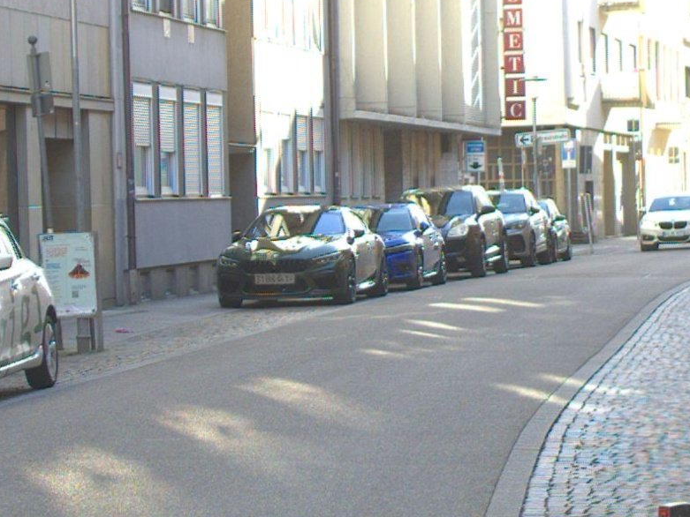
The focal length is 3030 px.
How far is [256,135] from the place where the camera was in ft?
170

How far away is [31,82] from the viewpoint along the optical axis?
121 feet

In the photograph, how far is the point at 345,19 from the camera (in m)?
58.0

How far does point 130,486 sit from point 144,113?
26.7 metres

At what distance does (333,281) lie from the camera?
1652 inches

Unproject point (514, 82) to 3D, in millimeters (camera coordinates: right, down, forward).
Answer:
(4410, -4575, 79162)

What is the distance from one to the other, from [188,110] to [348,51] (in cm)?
1322

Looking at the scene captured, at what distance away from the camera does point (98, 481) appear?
1596 cm

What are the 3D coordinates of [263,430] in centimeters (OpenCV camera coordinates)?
(-51, 107, 1892)

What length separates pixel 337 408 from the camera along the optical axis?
814 inches

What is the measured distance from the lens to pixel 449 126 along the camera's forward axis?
233 feet

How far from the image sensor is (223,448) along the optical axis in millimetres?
17690

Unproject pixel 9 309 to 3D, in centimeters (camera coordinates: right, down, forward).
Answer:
(-246, 37, 2215)

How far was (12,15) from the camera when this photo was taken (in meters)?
36.1
